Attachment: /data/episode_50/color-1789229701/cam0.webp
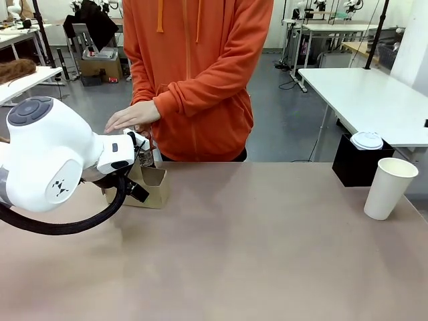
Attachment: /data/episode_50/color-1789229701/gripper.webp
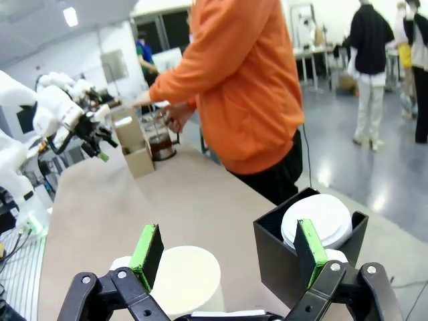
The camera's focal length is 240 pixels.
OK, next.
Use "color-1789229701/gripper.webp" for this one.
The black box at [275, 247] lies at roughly 28.3 centimetres from the camera.
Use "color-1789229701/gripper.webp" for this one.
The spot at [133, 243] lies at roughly 52.8 centimetres from the camera.
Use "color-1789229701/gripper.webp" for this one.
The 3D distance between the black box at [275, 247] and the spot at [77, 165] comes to 110.0 centimetres.
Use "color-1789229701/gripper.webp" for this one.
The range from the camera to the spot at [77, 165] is 108.1 centimetres.
